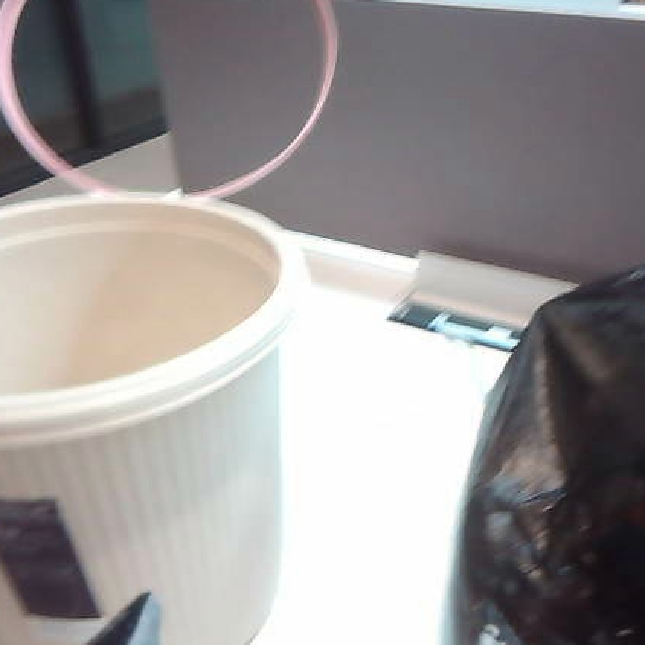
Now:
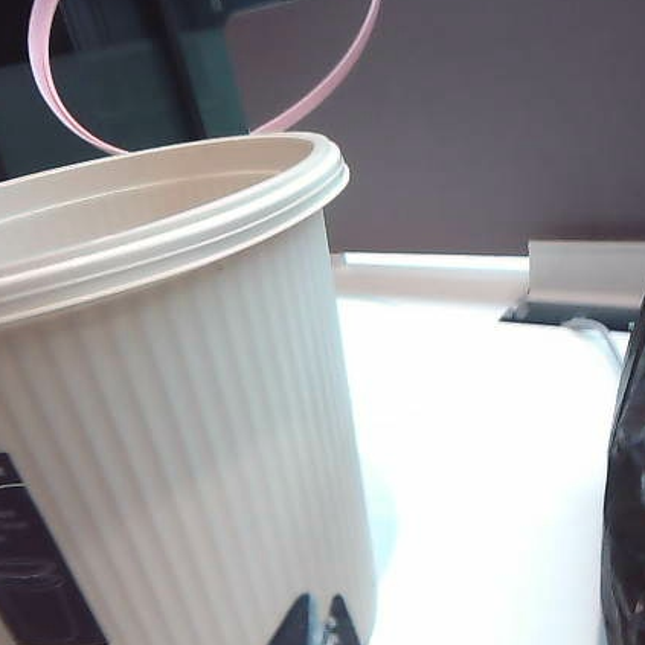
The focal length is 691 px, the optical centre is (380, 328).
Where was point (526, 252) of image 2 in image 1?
[416, 256]
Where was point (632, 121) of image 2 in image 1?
[517, 170]
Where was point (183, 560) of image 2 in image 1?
[164, 565]
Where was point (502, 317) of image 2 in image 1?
[390, 316]
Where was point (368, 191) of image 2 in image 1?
[280, 175]
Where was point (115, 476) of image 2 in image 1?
[130, 514]
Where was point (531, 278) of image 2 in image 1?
[417, 281]
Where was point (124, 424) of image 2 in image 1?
[143, 482]
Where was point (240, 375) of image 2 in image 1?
[224, 443]
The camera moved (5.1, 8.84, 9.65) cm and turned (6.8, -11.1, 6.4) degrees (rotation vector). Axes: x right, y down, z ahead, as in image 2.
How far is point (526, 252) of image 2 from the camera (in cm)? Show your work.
Match in image 1: (416, 256)
Lens distortion: small
Without the rotation = (416, 256) rotated by (-6.8, 11.1, -6.4) degrees = (549, 326)
Disparity in y = 326 - 252 = 74 px
Pixels from centre = 326 - 328 = -2 px
Depth = (focal length * move down - pixels from centre * move ahead) / disparity = (691 * 8.84 - (-2) * 9.65) / 74 = (6108.44 - (-19.3)) / 74 = 6127.74 / 74 = 82.8 cm
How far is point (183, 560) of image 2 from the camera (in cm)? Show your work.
Match in image 1: (164, 565)
Lens distortion: small
Without the rotation = (164, 565) rotated by (-6.8, 11.1, -6.4) degrees = (329, 666)
Disparity in x = 329 - 183 = 146 px
Pixels from centre = 329 - 380 = -51 px
Depth = (focal length * move right - pixels from centre * move ahead) / disparity = (691 * 5.1 - (-51) * 9.65) / 146 = (3524.1 - (-492.15)) / 146 = 4016.25 / 146 = 27.5 cm
